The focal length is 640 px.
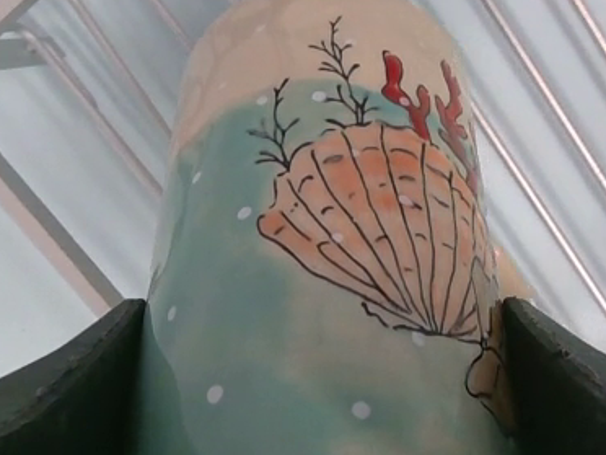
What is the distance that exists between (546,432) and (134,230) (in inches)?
9.37

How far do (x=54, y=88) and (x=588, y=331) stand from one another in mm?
266

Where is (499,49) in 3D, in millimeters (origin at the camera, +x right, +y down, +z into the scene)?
(79, -72, 254)

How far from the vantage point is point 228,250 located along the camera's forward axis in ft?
0.401

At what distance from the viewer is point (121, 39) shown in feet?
0.909

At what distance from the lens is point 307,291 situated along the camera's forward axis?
11.1cm

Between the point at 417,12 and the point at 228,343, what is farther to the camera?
the point at 417,12

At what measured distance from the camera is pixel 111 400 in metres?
0.108

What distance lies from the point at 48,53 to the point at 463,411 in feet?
0.780

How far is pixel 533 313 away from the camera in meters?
0.127

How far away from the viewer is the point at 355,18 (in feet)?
0.535

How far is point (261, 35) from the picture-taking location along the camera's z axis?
168 mm

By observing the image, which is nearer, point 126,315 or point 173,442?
point 173,442

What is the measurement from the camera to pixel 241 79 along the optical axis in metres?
0.158

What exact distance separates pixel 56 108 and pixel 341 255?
8.77 inches

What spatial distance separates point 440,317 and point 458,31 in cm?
17.5

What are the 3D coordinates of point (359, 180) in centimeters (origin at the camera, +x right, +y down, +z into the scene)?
(1.1, -1.0, 12.7)

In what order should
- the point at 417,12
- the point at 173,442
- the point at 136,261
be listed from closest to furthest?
the point at 173,442
the point at 417,12
the point at 136,261

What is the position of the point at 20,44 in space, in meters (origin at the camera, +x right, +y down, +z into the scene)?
(-0.111, -0.072, 0.258)

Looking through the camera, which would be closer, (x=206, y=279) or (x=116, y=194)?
(x=206, y=279)

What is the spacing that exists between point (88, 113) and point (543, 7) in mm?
197

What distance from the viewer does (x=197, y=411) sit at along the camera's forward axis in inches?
4.07

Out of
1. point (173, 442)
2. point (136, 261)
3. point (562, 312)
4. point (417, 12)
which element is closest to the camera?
point (173, 442)
